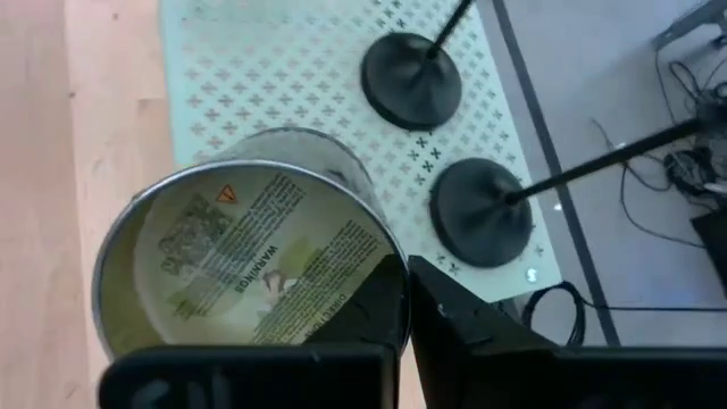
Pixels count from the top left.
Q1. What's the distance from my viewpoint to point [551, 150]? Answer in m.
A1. The camera is separated from point [551, 150] by 1.618 m.

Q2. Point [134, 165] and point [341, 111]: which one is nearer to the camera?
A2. In this photo, of point [134, 165] and point [341, 111], the one closer to the camera is point [341, 111].

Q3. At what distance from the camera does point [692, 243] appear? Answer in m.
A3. Point [692, 243] sits 1.713 m from the camera.

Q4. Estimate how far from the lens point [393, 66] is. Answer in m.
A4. From the viewpoint of this photo, point [393, 66] is 0.219 m away.

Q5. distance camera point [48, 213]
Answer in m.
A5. The depth of point [48, 213] is 0.270 m.

